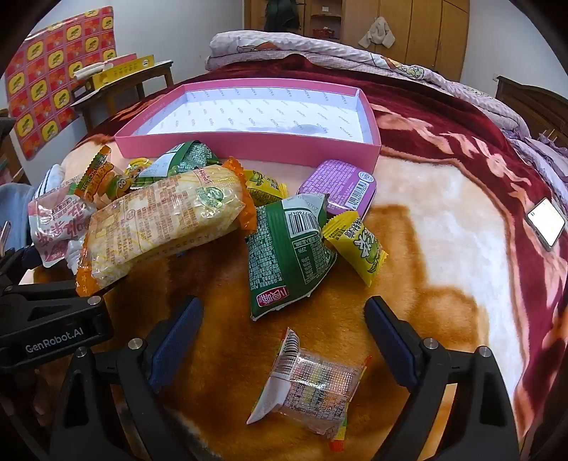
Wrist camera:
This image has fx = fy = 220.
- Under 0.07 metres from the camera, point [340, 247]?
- nope
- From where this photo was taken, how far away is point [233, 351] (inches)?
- 3.9 inches
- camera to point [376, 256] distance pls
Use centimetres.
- 11.4 centimetres
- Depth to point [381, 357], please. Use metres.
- 0.094 metres
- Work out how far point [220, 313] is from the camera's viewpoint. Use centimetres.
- 11.0 centimetres
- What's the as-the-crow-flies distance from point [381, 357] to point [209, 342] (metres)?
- 0.091 metres
